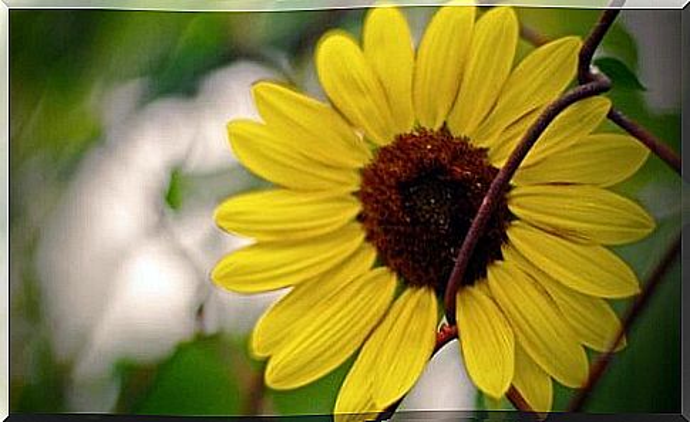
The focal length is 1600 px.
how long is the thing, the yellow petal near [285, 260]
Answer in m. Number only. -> 0.030
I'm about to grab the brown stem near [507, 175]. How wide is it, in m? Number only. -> 0.003
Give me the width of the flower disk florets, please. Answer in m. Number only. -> 0.029
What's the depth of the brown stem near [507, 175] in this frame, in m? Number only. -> 0.315
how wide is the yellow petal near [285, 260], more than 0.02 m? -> no
